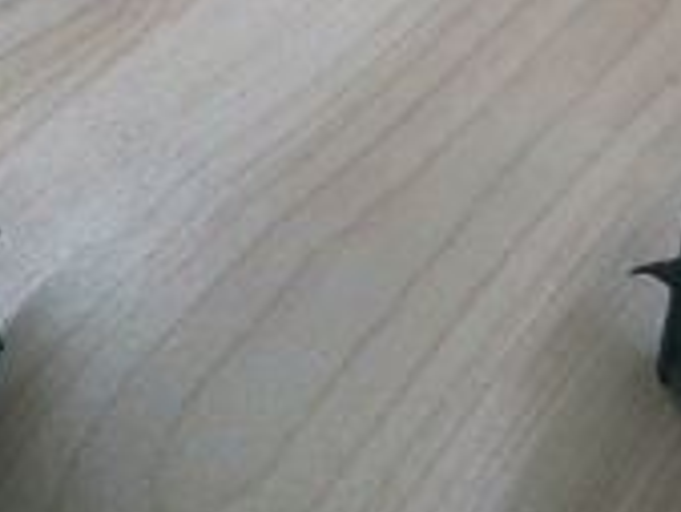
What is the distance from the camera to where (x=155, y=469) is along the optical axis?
0.095 m

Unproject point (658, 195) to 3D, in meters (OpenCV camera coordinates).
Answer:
(0.040, -0.008, 0.115)

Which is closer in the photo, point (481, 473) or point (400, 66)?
point (481, 473)

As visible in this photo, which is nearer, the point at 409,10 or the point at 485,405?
the point at 485,405

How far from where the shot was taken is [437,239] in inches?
4.32

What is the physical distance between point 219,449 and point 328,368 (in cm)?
1.6

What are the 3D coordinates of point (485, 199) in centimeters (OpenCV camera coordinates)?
(1.8, -0.7, 11.3)

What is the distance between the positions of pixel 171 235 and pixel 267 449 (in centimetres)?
2.9

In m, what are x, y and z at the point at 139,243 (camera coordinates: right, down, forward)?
(-0.025, -0.001, 0.106)

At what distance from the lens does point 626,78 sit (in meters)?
0.123

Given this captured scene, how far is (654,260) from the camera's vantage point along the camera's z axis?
111 millimetres

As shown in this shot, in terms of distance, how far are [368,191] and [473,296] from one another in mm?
19

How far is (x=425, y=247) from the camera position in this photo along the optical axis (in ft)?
0.359

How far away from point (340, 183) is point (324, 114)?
0.010 metres

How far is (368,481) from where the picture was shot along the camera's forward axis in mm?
97

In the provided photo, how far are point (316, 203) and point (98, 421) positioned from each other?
0.123 ft

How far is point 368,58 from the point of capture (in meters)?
0.121

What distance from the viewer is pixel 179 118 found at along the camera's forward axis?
11.4 cm

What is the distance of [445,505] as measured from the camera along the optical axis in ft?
0.317

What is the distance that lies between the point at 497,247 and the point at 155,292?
0.042 m
